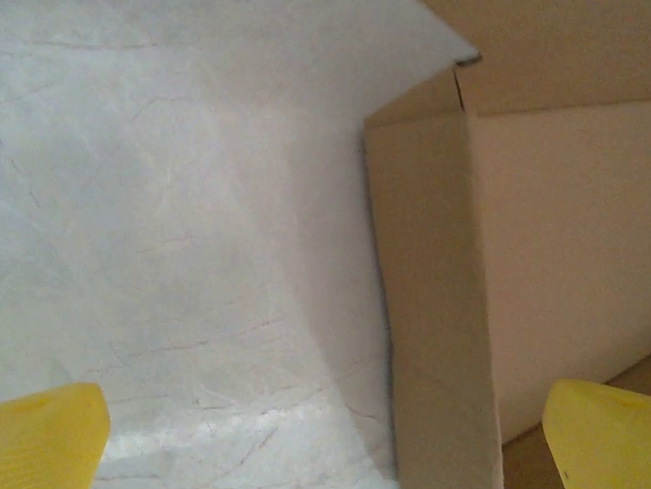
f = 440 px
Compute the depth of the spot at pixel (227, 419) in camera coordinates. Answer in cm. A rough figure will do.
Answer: 15 cm
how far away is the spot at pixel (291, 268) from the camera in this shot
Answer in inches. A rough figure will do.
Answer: 6 in
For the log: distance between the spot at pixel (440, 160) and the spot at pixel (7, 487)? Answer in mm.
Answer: 114 mm
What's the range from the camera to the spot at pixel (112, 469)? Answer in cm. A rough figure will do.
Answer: 13 cm
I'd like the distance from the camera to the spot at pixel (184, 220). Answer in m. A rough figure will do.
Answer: 0.13 m
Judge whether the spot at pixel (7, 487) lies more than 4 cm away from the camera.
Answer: yes
